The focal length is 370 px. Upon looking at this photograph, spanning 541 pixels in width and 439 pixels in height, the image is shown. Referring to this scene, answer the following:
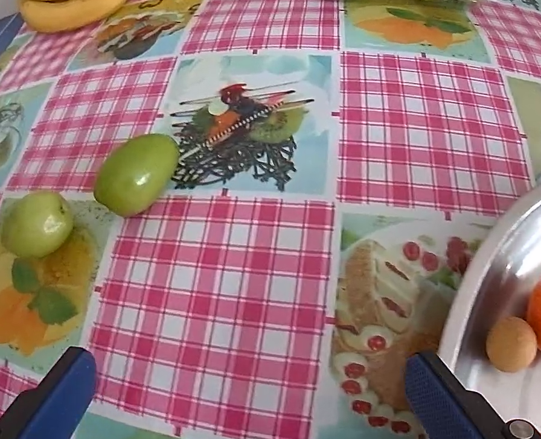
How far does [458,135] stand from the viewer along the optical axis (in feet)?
0.672

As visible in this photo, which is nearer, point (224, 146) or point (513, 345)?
point (513, 345)

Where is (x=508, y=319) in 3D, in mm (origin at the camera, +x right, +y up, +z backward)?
(108, -43, -138)

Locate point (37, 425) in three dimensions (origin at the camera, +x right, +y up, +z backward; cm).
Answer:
(-5.4, -4.7, -6.4)

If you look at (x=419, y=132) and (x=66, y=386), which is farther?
(x=419, y=132)

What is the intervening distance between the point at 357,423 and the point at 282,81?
0.692ft

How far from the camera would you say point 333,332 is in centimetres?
16.7

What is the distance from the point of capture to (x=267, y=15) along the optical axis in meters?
0.282

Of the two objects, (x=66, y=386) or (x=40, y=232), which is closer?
(x=66, y=386)

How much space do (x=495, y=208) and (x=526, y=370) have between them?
8.9cm

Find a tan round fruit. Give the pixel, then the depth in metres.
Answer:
[511,343], 0.132 metres

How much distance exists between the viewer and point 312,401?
0.153 m

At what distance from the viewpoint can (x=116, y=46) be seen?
29.6cm

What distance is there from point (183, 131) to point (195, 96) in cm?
3.1

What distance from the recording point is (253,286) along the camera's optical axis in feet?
0.597

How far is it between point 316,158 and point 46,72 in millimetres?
288

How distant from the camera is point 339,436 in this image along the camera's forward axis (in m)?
0.144

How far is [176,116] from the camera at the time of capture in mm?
242
